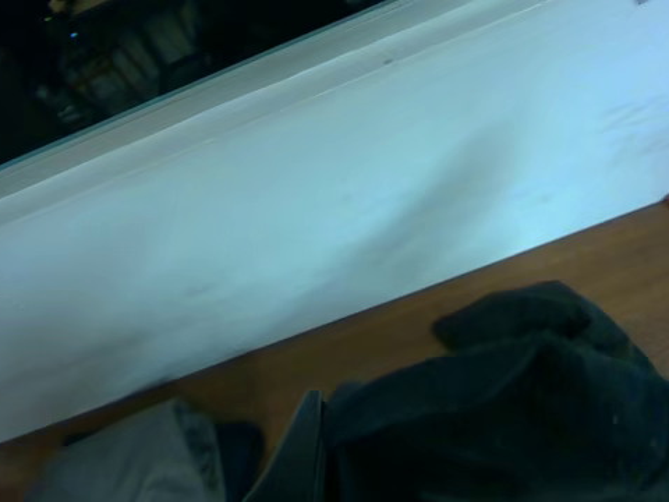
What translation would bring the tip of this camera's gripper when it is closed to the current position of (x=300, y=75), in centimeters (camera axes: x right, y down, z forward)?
(-2.9, -18.4, 29.4)

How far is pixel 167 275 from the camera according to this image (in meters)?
0.54

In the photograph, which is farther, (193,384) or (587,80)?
(193,384)

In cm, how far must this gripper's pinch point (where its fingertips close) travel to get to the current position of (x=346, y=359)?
55.8

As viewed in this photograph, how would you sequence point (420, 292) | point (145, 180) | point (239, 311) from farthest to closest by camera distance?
1. point (420, 292)
2. point (239, 311)
3. point (145, 180)

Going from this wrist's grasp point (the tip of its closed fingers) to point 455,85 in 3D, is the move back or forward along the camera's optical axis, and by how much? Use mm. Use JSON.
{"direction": "forward", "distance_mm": 336}

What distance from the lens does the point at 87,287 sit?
0.52m

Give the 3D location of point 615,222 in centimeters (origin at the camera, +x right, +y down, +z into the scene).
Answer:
(40.4, -4.1, 64.5)

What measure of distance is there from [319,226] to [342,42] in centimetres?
20.9

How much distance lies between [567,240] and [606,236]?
0.05 m

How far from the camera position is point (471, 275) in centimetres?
66.2

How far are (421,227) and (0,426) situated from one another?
697 millimetres

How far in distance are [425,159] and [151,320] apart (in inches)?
15.73

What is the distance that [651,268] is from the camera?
0.59 m

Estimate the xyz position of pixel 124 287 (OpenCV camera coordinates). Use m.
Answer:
(-0.248, 0.044, 0.536)

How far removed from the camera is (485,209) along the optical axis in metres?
0.58

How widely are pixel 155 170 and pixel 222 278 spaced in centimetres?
17.5

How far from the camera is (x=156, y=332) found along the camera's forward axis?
0.61m

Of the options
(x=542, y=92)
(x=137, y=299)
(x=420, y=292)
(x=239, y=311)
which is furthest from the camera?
(x=420, y=292)

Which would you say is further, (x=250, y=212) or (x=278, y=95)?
(x=250, y=212)

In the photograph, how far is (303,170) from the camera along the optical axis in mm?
466

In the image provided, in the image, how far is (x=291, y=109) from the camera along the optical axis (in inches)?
16.19

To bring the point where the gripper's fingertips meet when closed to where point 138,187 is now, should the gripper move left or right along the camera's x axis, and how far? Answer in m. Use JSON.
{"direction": "left", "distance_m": 0.188}

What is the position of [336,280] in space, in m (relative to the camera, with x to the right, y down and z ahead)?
(0.003, 0.041, 0.615)

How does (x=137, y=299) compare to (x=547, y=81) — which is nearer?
(x=547, y=81)

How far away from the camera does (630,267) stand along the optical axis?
0.60m

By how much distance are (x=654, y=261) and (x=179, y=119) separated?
1.997 ft
